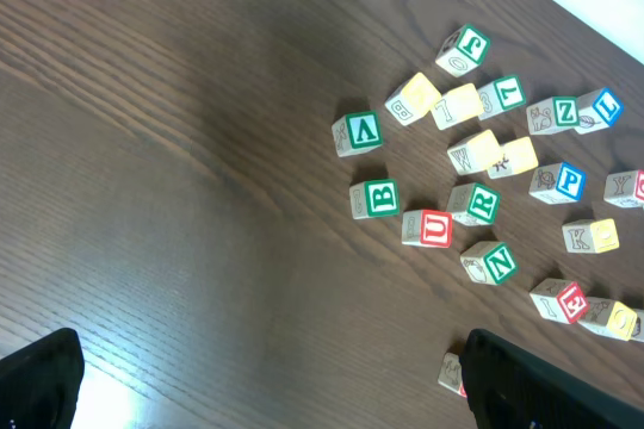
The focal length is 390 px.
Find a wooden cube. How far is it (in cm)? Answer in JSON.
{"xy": [489, 263], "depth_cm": 34.3}
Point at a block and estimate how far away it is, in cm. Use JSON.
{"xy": [415, 97], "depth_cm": 33.8}
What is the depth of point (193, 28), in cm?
33.2
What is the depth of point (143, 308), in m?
0.31
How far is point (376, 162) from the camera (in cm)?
36.0
